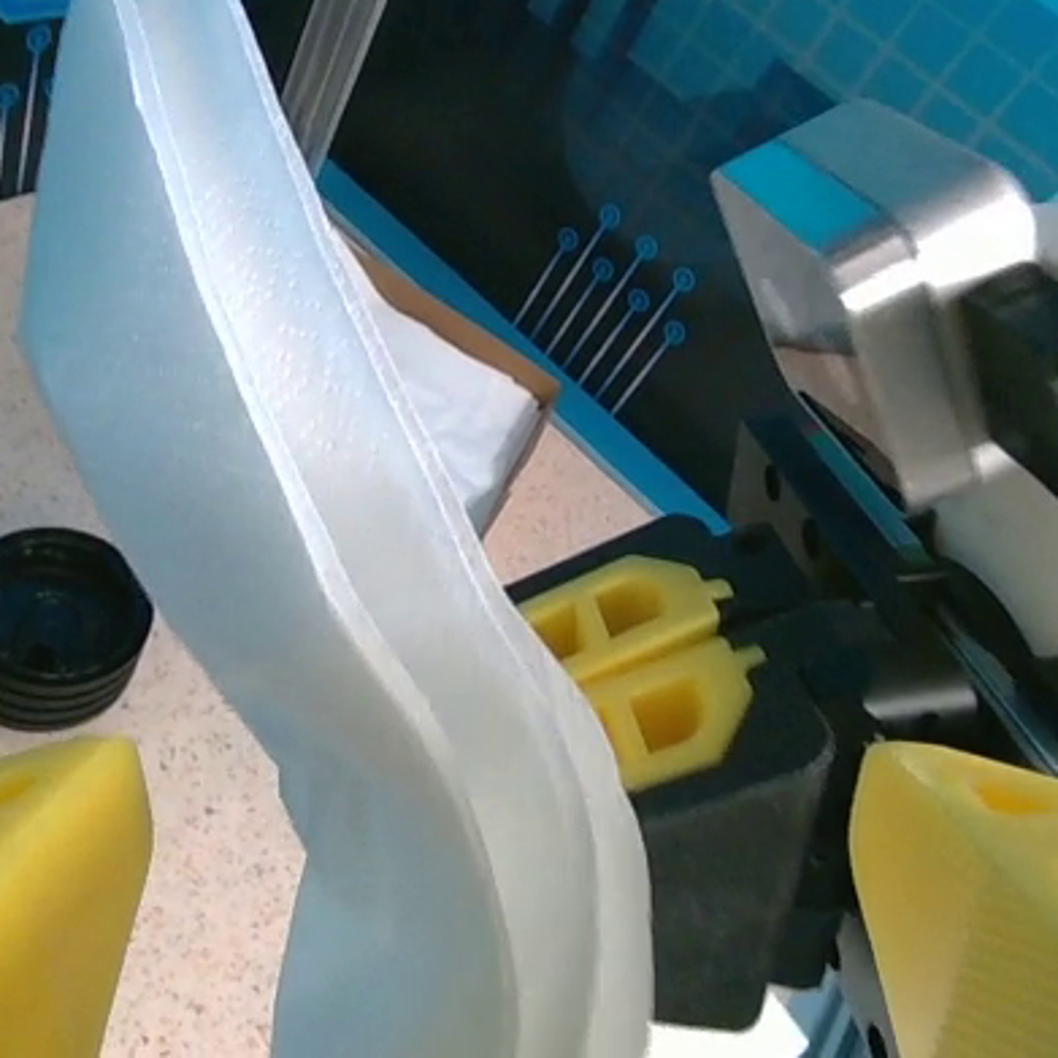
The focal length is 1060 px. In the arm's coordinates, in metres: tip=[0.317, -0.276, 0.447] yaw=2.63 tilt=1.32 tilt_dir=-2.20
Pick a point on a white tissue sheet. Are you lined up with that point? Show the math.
White tissue sheet: pixel (439, 564)
Spot straight below the gripper: (380, 915)
Gap right in the picture ≈ -0.008 m, after correcting for the viewing angle (in raw pixels, the point is right of the landing spot)
Gap up in the picture ≈ 0.020 m
Picture right, in the arm's axes = (cos(yaw), sin(yaw)) = (cos(2.63), sin(2.63)) = (-0.872, 0.490)
Picture up, in the arm's axes = (-sin(yaw), cos(yaw)) = (-0.490, -0.872)
Move = gap right * picture right + gap up * picture up = -0.008 * (-0.872, 0.490) + 0.020 * (-0.490, -0.872) = (-0.003, -0.021) m
Target = tip + move = (0.317, -0.276) + (-0.003, -0.021) = (0.314, -0.297) m
Length of the move = sqrt((-0.003)^2 + (-0.021)^2) = 0.021 m
Lined up (within 0.02 m)? 0.021 >= 0.02, so no
